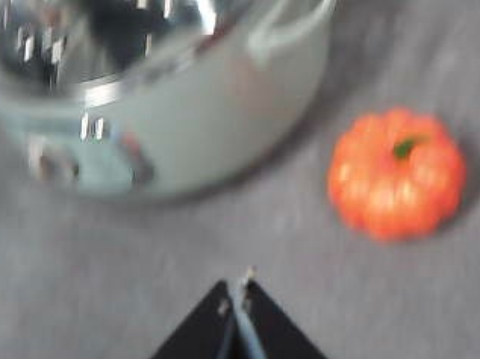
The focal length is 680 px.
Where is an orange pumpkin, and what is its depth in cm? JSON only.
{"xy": [397, 171], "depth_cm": 40.2}
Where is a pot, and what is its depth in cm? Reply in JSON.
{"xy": [141, 23], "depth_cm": 56.6}
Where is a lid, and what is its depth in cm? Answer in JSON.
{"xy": [44, 31], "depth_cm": 53.0}
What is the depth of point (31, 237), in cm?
52.7
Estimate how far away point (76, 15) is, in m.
0.54
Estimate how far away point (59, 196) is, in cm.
54.1
